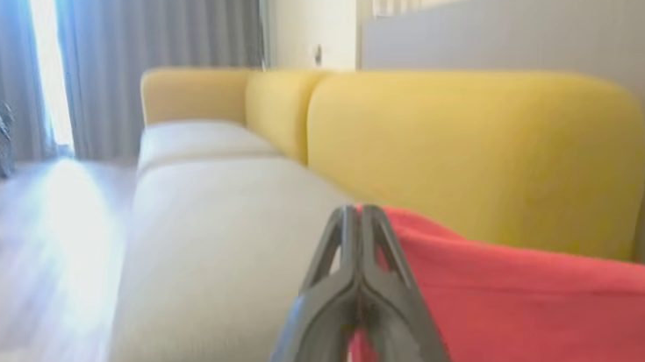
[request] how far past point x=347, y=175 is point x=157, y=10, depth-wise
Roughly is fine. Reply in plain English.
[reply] Just about 2.1 m.
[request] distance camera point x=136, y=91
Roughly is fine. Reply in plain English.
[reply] About 3.5 m from the camera.
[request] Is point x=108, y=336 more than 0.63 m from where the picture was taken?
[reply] yes
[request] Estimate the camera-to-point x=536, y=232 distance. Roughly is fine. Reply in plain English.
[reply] Around 0.7 m.
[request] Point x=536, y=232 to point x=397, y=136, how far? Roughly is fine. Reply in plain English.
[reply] Somewhere around 0.4 m.
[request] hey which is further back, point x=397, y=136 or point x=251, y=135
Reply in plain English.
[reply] That's point x=251, y=135.
